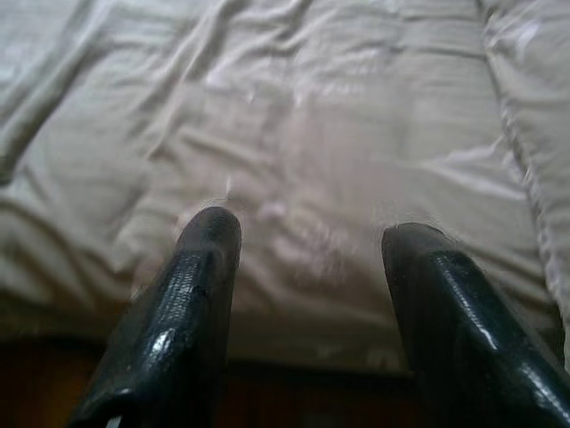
What's the distance from my viewpoint to point x=44, y=142 (millimeters)? A rough figure will do. Number only. 384
Estimate the real-world distance between point x=225, y=323 and point x=44, y=142. Measure in millimeters. A rough figure will do. Number only. 409
How far is point x=214, y=146 from where the picture was taken (millimeters)? A rough figure will do. Number only. 385
Distance between point x=195, y=54 and point x=214, y=146 please
Measure in millimeters. A rough figure will do. Number only. 156
Please give distance of point x=442, y=282 from point x=191, y=139. Measure in millimeters. A rough figure will do. Number only. 363
